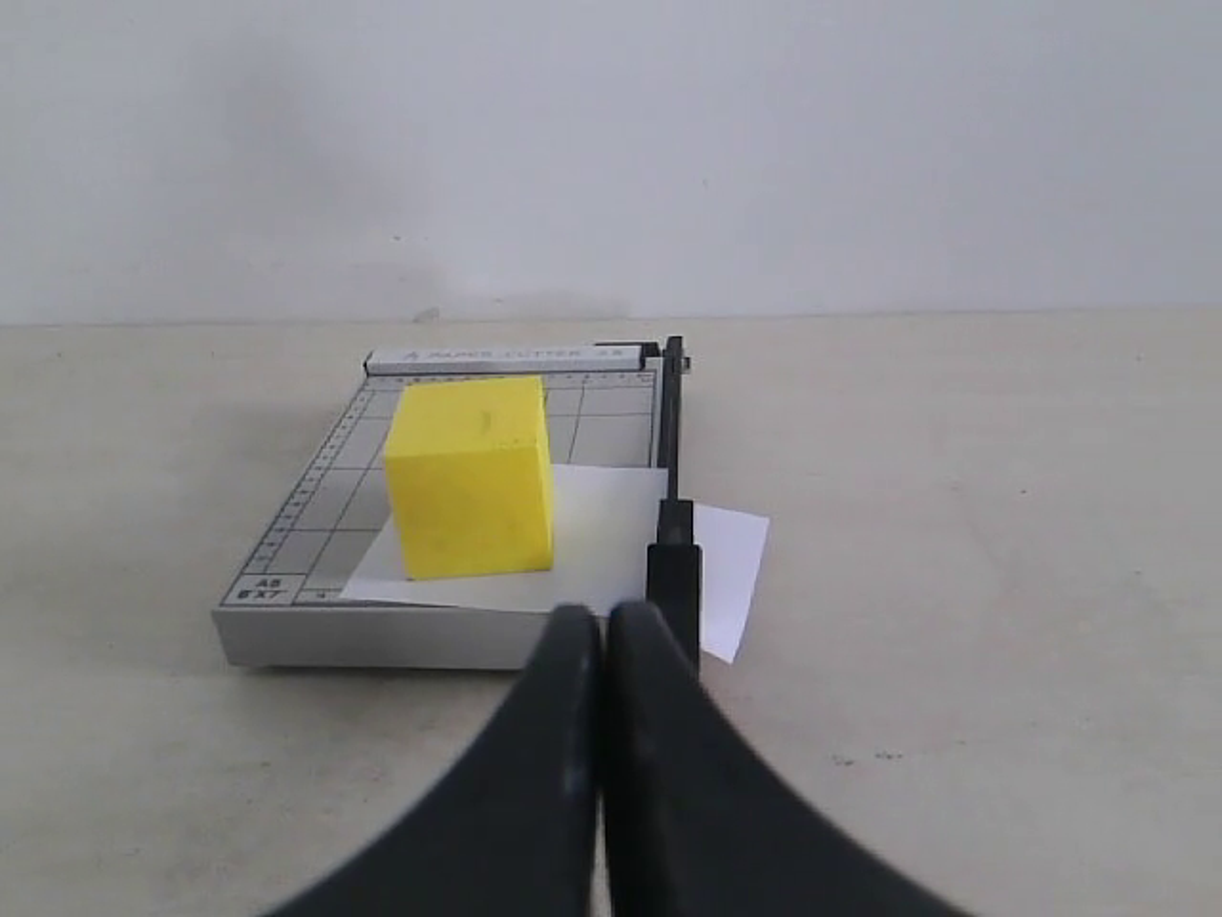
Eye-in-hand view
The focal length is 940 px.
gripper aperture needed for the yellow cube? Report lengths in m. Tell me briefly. About 0.062 m, judging by the image.
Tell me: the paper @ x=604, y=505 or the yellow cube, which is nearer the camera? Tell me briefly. The yellow cube is closer.
